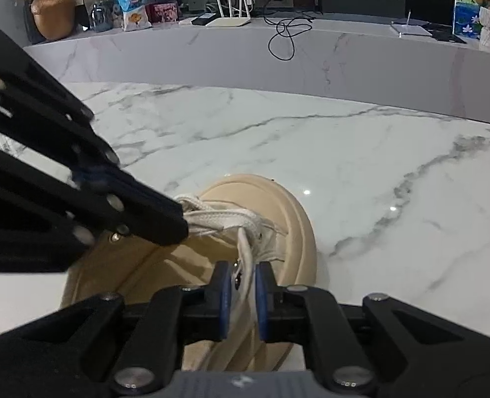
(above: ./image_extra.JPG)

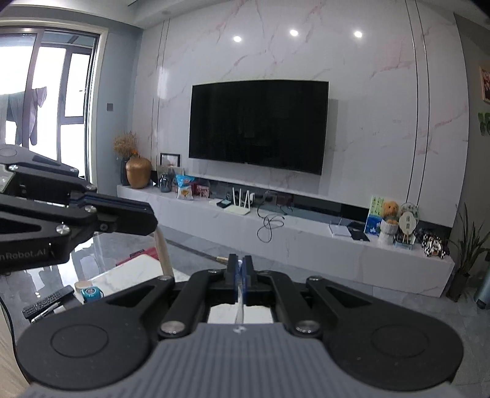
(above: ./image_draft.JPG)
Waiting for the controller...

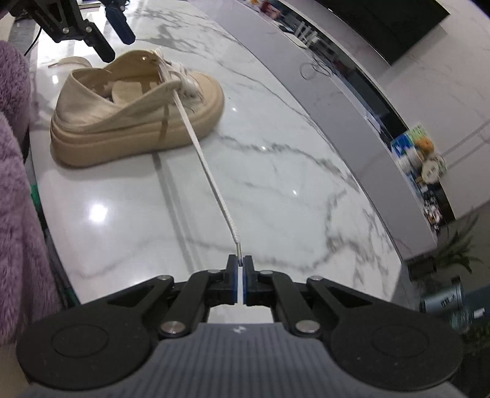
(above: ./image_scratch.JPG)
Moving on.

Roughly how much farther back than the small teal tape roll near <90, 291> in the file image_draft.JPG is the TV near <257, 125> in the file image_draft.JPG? About 1106 millimetres.
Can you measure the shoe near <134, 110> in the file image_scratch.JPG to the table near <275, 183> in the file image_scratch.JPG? About 238 millimetres.
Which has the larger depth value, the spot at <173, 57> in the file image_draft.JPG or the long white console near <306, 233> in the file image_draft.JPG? The spot at <173, 57> in the file image_draft.JPG.
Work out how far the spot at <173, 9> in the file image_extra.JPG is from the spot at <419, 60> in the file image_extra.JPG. About 1335 millimetres.
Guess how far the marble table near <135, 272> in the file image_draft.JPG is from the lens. About 812 millimetres.
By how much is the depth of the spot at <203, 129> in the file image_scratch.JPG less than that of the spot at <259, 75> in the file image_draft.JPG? 1408 millimetres.
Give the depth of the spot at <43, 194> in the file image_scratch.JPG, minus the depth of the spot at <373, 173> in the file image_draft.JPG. -1317 millimetres.
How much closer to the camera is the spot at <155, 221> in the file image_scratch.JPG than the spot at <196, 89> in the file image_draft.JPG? 1646 millimetres.
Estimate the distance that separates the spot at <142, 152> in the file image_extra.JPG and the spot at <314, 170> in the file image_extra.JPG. About 216 millimetres.
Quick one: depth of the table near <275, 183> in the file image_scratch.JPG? About 364 millimetres.
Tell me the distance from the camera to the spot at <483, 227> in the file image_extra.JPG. About 292 millimetres.
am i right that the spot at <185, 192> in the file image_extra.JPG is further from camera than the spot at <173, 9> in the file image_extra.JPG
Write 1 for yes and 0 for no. 0
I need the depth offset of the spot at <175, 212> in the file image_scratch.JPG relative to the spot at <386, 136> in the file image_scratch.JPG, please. About -1108 millimetres.
